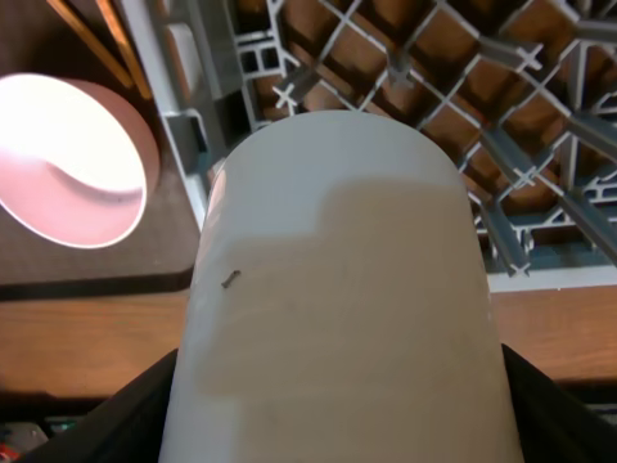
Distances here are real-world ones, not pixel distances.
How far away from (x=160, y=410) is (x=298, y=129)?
0.065 metres

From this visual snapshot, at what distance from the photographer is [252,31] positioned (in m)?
0.260

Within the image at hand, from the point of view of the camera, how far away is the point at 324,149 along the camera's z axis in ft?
0.285

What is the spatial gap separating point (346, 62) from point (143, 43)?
12.7cm

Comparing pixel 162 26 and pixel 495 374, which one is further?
pixel 162 26

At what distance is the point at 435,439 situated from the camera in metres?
0.060

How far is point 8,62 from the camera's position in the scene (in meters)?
0.303

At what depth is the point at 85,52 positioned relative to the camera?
290 mm

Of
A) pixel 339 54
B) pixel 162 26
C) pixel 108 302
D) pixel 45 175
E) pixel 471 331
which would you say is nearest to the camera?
pixel 471 331

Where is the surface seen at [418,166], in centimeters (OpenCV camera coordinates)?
(2.3, -1.4, 8.8)

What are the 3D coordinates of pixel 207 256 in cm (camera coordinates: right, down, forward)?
(-2.1, 0.5, 8.7)

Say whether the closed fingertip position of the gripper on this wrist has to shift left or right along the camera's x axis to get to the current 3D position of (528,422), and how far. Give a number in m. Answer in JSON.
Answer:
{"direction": "right", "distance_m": 0.039}

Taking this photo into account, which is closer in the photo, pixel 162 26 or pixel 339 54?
pixel 162 26

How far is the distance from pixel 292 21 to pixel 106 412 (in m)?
0.245

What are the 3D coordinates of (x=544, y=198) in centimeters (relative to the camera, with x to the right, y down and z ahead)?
(16.3, -2.3, 27.9)

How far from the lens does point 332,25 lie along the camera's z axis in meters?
0.253

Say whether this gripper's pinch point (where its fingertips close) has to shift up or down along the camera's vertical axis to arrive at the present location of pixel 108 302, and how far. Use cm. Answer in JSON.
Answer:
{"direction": "down", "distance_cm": 3.3}

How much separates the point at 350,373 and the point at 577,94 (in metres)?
0.251

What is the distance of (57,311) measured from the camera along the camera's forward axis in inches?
16.57

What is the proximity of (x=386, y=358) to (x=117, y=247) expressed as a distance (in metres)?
0.350

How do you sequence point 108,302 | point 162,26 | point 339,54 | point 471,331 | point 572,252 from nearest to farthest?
1. point 471,331
2. point 162,26
3. point 339,54
4. point 572,252
5. point 108,302

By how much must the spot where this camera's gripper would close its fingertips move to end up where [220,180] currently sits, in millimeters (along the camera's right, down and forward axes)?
(-26, -46, 6)

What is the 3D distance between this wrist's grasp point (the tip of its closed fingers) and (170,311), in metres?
0.329

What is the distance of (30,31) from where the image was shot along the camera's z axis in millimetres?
290

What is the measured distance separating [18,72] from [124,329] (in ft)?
0.783

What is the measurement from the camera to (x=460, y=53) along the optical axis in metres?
0.246

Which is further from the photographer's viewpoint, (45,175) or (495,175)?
(45,175)
